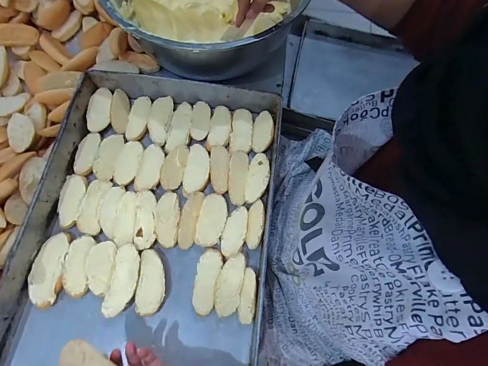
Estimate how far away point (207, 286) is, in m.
0.43
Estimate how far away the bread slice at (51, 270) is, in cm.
43.1
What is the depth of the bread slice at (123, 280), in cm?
42.4
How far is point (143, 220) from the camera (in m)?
0.45
